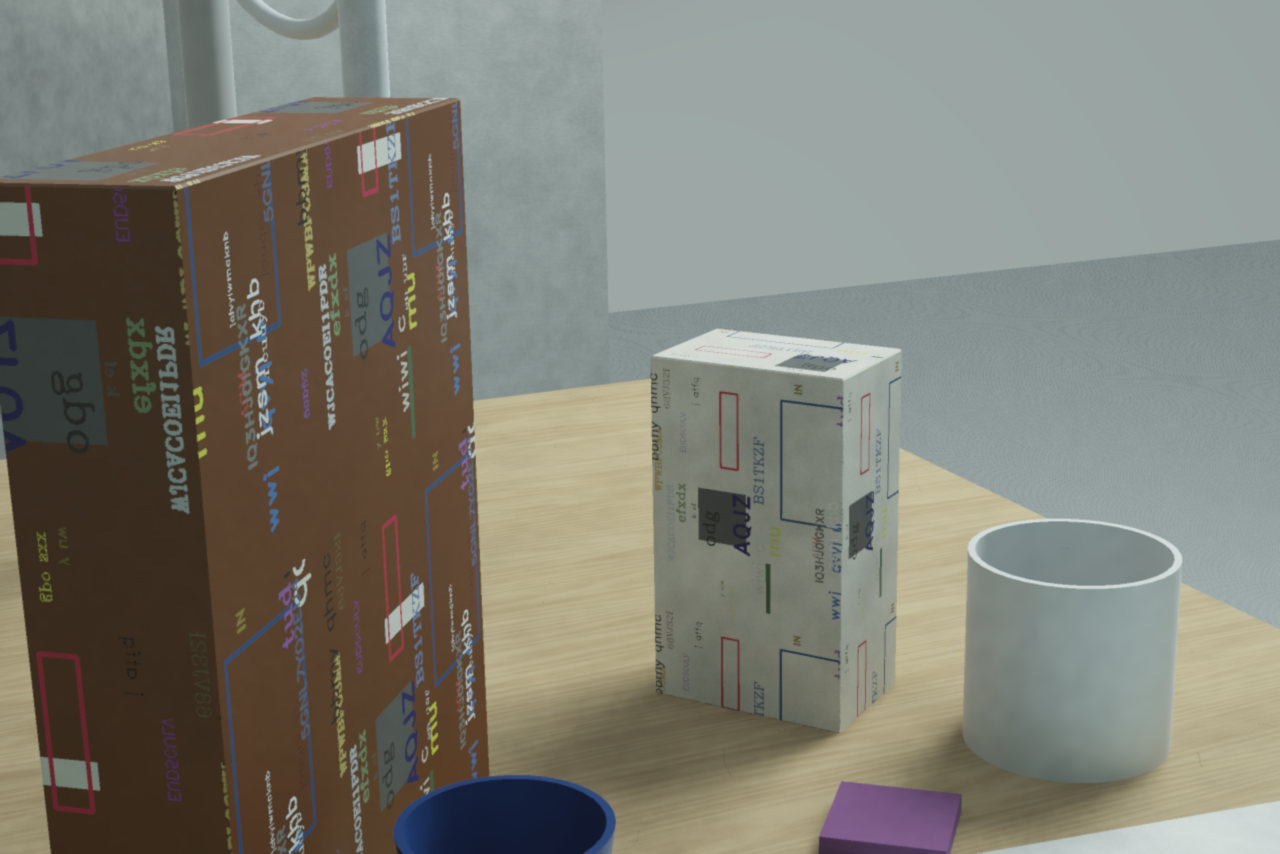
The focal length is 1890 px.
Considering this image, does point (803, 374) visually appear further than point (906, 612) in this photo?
No

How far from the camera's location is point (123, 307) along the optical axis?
0.496 m

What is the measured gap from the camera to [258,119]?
63.1cm

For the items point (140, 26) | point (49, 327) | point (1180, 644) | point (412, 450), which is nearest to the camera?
point (49, 327)

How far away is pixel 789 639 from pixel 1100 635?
14.3 centimetres

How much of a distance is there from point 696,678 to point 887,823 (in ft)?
0.517

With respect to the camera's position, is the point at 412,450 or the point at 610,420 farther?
the point at 610,420

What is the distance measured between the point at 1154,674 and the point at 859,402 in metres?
0.170

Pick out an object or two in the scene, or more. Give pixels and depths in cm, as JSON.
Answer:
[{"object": "box", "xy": [776, 524], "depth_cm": 84.7}, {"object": "mug", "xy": [1070, 649], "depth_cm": 79.0}]

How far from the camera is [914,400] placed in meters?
4.512

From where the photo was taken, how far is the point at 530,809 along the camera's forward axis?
0.644 meters

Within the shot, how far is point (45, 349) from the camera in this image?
1.657 feet

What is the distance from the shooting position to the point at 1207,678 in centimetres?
90.9

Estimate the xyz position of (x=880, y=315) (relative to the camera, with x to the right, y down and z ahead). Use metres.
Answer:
(0.689, -0.319, 5.426)

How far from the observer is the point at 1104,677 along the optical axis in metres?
0.792

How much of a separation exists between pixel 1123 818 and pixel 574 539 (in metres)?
0.432

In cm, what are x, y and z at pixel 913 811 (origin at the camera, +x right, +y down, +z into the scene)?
(11.0, 15.5, 76.5)

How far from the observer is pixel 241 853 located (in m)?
0.540
